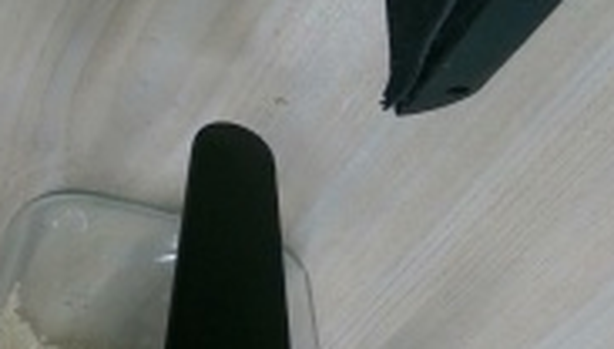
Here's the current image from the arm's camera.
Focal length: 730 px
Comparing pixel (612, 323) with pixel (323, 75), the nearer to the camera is pixel (323, 75).
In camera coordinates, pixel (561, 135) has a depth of 16.7 cm.
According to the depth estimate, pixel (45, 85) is 14.5 cm from the camera.
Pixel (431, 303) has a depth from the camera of 19.6 cm.
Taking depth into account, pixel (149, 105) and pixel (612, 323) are 13.8 cm apart.
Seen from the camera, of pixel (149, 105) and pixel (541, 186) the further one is pixel (541, 186).
